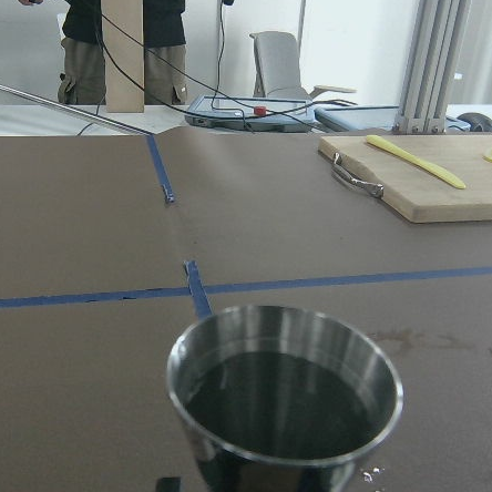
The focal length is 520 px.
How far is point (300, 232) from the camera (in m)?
0.45
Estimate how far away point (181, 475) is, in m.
0.22
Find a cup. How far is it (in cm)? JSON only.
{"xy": [285, 397], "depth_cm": 13.0}
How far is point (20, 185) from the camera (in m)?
0.52
